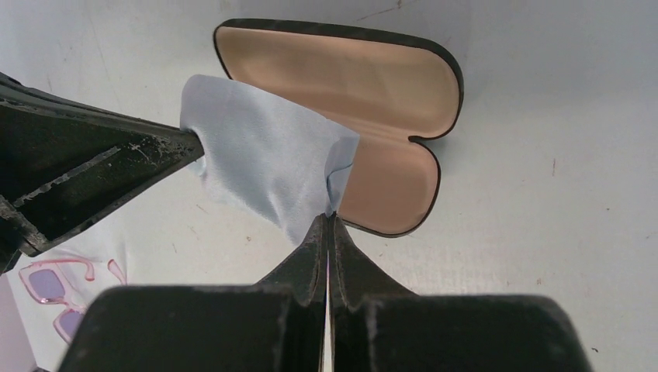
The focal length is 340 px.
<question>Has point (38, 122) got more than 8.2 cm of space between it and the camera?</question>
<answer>yes</answer>
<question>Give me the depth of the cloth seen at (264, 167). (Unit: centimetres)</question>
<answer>17</answer>
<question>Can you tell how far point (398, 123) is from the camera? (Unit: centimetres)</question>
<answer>20</answer>
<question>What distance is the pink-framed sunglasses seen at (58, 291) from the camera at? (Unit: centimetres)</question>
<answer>49</answer>
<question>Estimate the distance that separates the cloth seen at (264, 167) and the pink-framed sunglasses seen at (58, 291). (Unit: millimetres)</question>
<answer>525</answer>
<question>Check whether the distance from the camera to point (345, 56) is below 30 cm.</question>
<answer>yes</answer>
